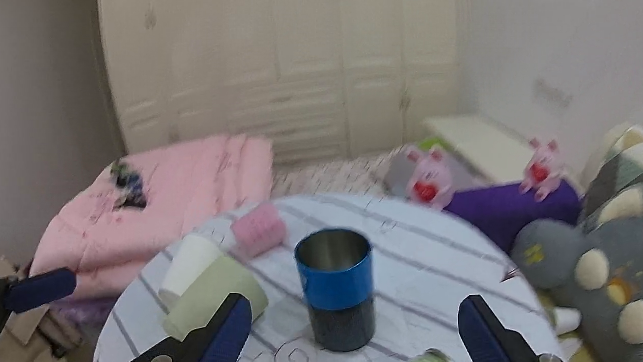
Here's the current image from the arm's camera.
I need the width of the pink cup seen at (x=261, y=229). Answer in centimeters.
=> Approximately 6.8 cm.
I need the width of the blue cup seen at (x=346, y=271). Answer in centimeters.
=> Approximately 5.9 cm.
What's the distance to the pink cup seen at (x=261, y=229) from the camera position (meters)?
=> Approximately 0.404 m.
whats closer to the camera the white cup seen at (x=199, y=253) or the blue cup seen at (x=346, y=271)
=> The blue cup.
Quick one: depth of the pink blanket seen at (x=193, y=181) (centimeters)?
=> Approximately 106.5 cm.
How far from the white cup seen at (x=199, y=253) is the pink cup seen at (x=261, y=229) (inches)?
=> Approximately 3.6 in.
